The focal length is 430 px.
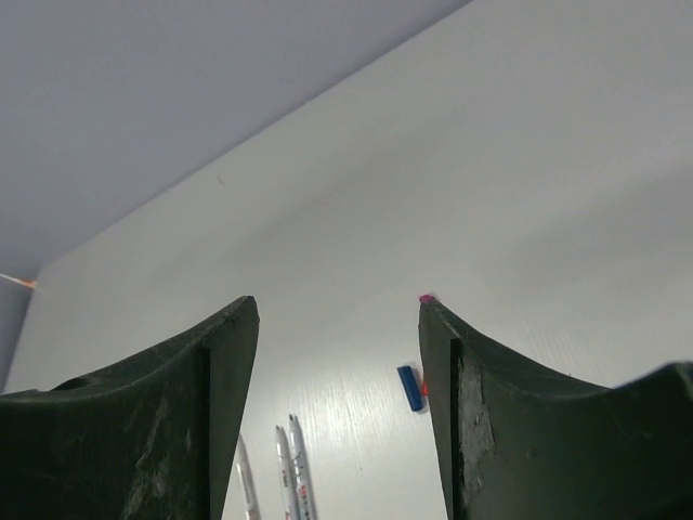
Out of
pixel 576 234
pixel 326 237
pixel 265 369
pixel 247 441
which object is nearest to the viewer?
pixel 576 234

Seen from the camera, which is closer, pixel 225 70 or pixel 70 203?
pixel 225 70

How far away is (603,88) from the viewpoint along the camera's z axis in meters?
0.425

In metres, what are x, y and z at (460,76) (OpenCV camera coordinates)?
(0.132, -0.225, 0.528)

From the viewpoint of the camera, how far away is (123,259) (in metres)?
0.715

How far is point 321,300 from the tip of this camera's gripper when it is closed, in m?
0.330

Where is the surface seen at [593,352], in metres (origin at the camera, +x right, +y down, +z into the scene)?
(0.185, 0.074, 0.326)

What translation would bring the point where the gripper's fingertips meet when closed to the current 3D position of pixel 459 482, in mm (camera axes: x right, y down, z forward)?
(27, 35, -52)

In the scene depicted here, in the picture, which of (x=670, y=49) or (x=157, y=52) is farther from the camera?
(x=157, y=52)

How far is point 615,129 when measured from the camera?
0.399 meters

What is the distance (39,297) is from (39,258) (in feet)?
0.264

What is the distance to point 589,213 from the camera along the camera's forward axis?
375mm

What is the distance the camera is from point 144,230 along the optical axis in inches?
28.48

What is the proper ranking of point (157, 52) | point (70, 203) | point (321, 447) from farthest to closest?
point (70, 203)
point (157, 52)
point (321, 447)

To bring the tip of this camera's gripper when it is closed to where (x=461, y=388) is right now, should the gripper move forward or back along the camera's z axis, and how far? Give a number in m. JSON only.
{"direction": "back", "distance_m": 0.054}

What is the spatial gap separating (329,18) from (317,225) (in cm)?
28.6

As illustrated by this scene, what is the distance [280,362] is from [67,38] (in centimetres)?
48.1

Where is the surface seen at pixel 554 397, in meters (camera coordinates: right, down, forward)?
(0.028, 0.020, 0.060)

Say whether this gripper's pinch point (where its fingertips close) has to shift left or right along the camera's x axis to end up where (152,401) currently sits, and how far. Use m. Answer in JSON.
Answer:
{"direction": "left", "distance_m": 0.032}

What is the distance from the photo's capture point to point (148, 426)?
2.80 inches

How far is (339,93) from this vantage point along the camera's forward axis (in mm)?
631

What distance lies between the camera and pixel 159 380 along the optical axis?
7.8 cm

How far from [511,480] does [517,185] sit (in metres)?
0.393

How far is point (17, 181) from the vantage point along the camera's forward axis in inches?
26.63

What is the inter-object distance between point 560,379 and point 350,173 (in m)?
0.485

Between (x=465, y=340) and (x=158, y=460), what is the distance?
69 millimetres

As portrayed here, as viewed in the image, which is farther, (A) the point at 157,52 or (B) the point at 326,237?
(A) the point at 157,52
